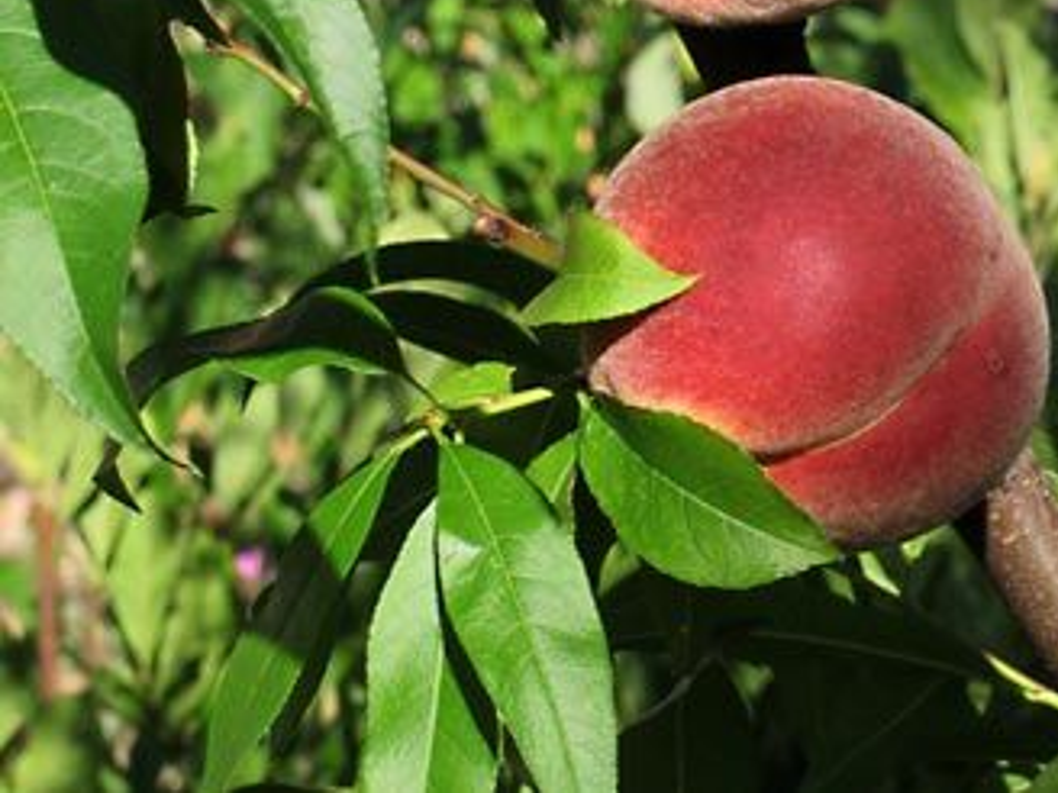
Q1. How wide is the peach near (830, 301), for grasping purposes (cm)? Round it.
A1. 7 cm

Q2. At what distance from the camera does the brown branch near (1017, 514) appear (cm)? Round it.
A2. 69 cm

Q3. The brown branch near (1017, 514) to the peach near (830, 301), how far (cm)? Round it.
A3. 9 cm

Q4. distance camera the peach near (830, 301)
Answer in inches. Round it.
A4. 24 in

